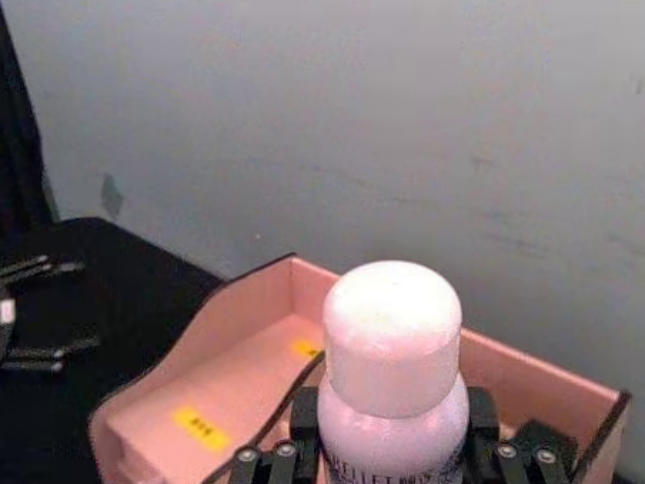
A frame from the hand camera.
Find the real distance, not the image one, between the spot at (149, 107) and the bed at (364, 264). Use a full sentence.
I'd need a view that shows the bed, and this one doesn't.
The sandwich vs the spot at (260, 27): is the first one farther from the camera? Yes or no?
I can't answer that: there isn't a sandwich in the photo.
the bottle or the spot at (161, 0) nearer to camera
Tell me briefly.
The bottle.
